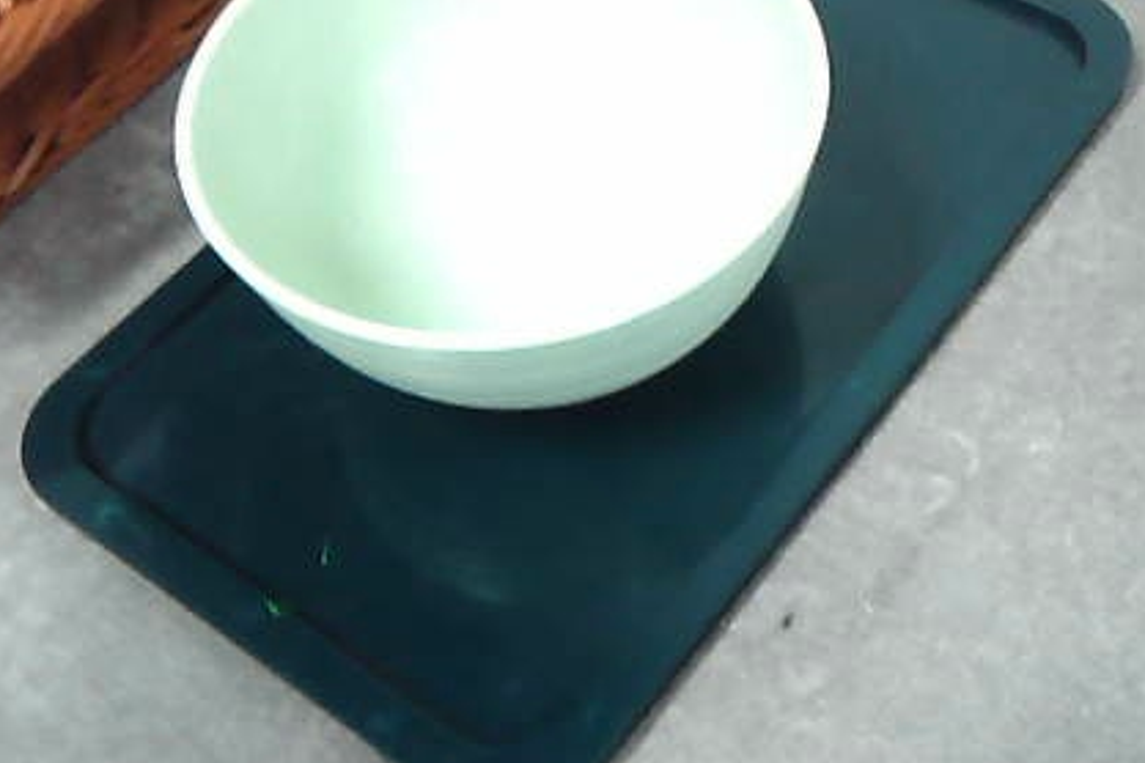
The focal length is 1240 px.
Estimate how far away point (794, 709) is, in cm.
26.1
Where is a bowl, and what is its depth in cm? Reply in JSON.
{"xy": [495, 144], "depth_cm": 30.8}
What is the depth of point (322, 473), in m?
0.29
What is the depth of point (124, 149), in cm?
33.7
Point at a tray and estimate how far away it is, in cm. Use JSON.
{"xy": [484, 583], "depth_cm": 27.3}
